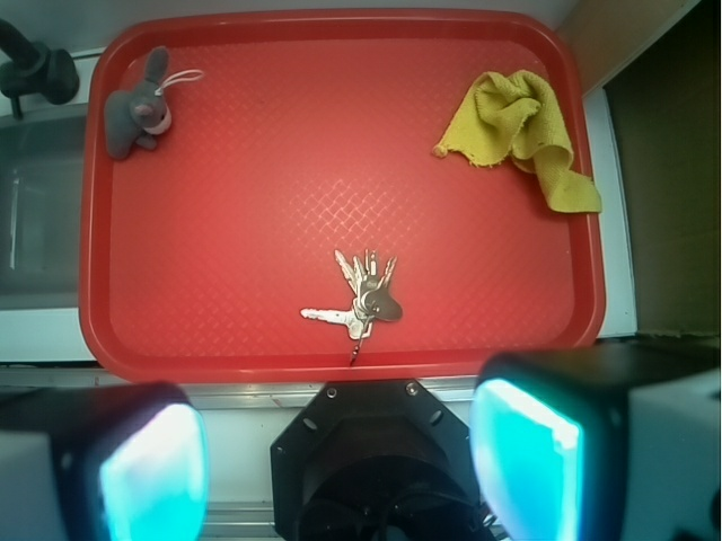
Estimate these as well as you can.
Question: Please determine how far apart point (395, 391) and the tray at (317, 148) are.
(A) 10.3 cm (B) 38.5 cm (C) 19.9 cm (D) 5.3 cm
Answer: C

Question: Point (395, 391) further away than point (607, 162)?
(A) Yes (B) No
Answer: B

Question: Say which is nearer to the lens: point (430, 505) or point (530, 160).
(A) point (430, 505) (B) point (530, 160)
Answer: A

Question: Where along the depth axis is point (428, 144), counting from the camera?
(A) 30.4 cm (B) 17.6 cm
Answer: A

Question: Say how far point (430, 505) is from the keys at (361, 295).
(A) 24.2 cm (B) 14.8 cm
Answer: B

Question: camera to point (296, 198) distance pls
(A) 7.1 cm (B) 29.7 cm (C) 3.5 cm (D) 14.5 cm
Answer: B

